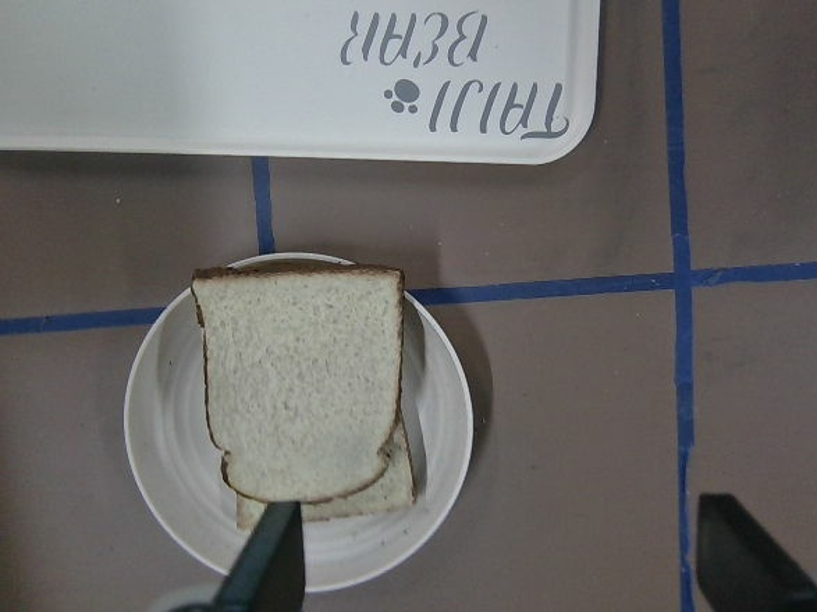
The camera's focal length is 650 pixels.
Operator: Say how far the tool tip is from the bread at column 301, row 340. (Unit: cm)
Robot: The straight-line distance between the gripper tips and the bread at column 301, row 340 is 20.6 cm.
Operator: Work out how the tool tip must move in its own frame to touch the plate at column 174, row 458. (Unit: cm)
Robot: In the end effector's own frame, reaching the plate at column 174, row 458 takes a move of 17.6 cm to the left, 7.5 cm down and 21.9 cm forward.
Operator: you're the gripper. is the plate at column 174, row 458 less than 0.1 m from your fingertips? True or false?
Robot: False
